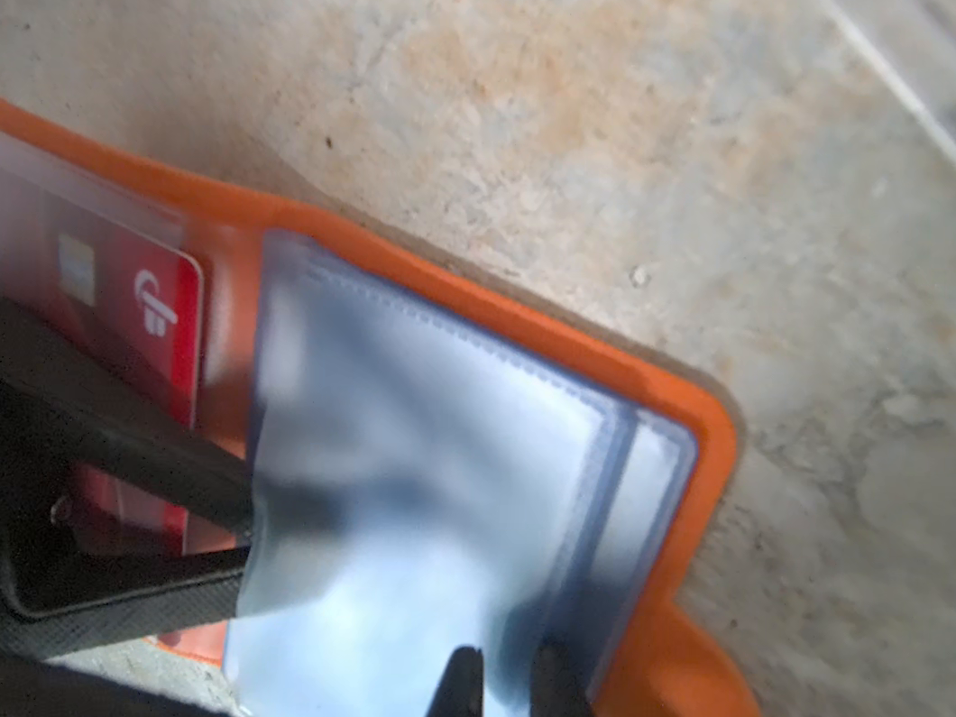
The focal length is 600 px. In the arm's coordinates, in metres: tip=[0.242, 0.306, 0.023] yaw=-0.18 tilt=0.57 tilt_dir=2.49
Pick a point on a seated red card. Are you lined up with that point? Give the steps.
Seated red card: at (167, 312)
Spot straight below the gripper: (519, 639)
Gap right in the image ~ -0.056 m
Gap up in the image ~ 0.051 m
Image right, in the arm's axes = (cos(yaw), sin(yaw)) = (cos(-0.18), sin(-0.18)) = (0.984, -0.179)
Image up, in the arm's axes = (-sin(yaw), cos(yaw)) = (0.179, 0.984)
Move = gap right * image right + gap up * image up = -0.056 * (0.984, -0.179) + 0.051 * (0.179, 0.984) = (-0.046, 0.060) m
Goal = tip + move = (0.242, 0.306) + (-0.046, 0.060) = (0.196, 0.366) m
Distance to move = sqrt((-0.046)**2 + 0.060**2) = 0.076 m
Lined up (within 0.02 m)? 0.076 >= 0.02, so no
